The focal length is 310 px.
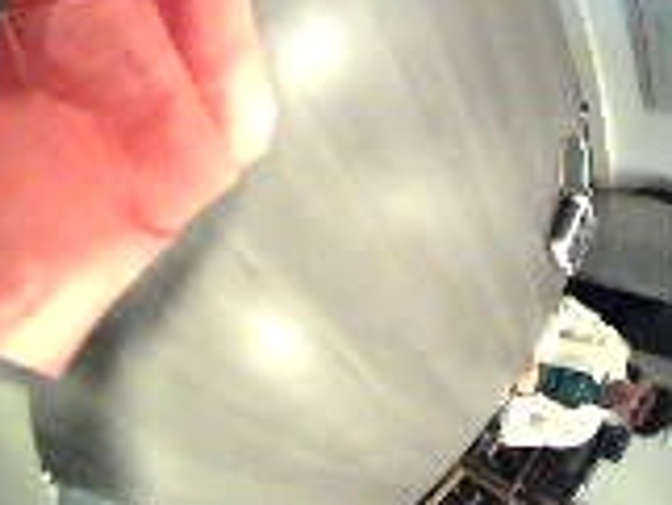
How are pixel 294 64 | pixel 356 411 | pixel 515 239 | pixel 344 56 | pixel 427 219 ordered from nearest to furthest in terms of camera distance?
pixel 294 64 → pixel 344 56 → pixel 427 219 → pixel 356 411 → pixel 515 239

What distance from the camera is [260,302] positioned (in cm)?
28.9

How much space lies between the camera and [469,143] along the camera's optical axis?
15.11 inches

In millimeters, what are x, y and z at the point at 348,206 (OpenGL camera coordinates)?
(12, 44, -308)

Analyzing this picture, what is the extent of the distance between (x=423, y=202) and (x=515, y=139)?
0.806 feet

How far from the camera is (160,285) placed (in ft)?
0.780

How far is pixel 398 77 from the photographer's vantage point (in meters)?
0.294

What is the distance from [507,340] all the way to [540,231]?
0.775 ft

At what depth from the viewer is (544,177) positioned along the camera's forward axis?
0.545 metres

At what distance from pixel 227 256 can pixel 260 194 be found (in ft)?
0.192

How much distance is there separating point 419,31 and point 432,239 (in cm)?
25.7

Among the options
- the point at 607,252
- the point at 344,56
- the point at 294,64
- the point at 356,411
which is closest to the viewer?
the point at 294,64

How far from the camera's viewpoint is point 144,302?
0.773 ft

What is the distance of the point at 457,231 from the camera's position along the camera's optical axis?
0.414 m

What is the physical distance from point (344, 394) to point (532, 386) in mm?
988

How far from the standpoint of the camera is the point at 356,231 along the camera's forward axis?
322 millimetres

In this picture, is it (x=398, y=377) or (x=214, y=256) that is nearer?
(x=214, y=256)

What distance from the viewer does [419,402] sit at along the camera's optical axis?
18.99 inches

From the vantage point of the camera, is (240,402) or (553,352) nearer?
(240,402)

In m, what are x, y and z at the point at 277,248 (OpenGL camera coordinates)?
(-0.052, 0.003, -0.281)

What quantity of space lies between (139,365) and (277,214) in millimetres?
179

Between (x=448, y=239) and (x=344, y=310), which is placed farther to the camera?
(x=448, y=239)

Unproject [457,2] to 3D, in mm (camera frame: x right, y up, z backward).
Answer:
(162, 323, -306)
